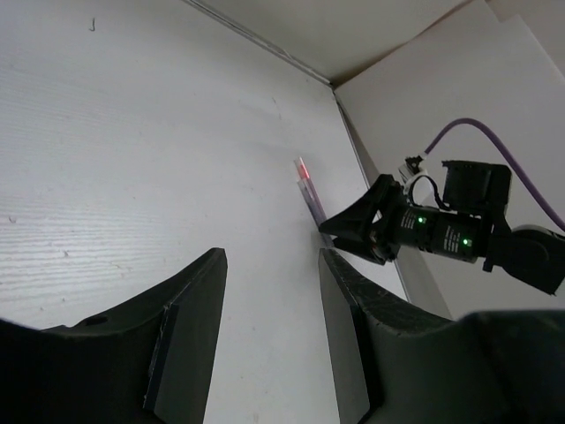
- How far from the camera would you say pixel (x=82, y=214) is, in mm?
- 278 millimetres
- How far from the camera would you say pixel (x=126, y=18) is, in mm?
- 392 millimetres
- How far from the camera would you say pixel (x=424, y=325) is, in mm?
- 65 millimetres
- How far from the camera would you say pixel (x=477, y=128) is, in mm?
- 722 millimetres
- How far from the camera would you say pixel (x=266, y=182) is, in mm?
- 482 millimetres
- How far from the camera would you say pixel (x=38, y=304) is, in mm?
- 235 millimetres
